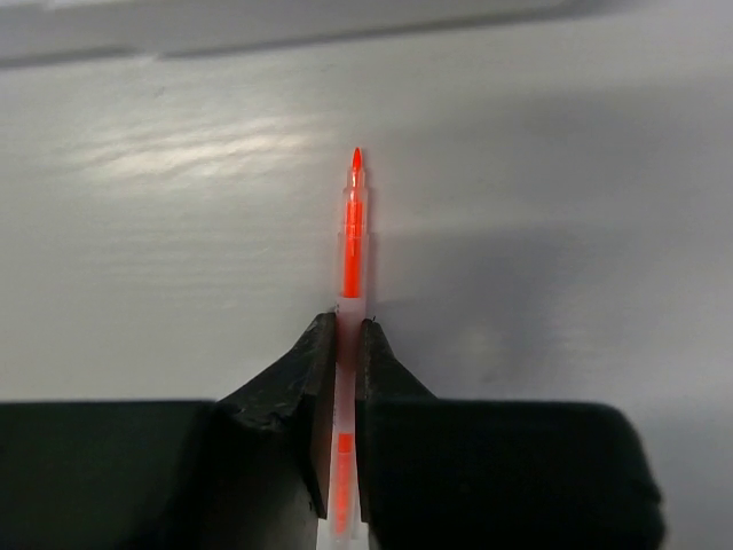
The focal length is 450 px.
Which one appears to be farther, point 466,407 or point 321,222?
point 321,222

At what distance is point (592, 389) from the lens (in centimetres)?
15.5

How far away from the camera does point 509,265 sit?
14.5 cm

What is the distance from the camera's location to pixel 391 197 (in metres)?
0.141

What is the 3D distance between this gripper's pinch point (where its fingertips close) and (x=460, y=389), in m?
0.045

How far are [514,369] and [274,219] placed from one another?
0.095 metres

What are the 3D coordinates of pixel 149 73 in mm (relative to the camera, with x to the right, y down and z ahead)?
(-65, -61, 133)

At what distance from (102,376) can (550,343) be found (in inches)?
6.15

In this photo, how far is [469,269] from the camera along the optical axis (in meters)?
0.146

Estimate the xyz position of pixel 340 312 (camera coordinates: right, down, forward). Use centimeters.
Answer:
(-0.8, 1.1, 14.6)

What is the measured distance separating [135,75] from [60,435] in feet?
0.436

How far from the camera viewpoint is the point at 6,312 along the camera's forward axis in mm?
153

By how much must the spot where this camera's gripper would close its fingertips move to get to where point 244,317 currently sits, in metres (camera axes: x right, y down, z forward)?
(-0.035, -0.004, 0.002)

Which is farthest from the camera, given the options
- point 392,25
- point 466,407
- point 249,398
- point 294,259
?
point 294,259

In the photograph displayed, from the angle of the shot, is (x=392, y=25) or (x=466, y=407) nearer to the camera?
(x=466, y=407)

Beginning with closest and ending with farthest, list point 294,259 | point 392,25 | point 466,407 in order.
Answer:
1. point 466,407
2. point 392,25
3. point 294,259

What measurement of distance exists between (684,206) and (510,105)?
0.209 feet

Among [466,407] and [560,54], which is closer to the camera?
[466,407]

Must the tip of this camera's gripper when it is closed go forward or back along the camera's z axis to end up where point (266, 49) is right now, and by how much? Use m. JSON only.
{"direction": "back", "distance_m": 0.019}

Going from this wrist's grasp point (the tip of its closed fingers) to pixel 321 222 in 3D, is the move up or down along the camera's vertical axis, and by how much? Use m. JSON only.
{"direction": "up", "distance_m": 0.034}

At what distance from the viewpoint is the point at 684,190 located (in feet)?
0.453

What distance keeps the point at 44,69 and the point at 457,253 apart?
5.42 inches

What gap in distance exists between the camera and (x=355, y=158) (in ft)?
0.446

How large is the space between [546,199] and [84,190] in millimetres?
146

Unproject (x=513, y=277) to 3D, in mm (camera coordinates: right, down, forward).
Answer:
(48, 0, 146)

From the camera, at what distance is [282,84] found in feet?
0.436

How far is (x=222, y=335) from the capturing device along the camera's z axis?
0.153 m
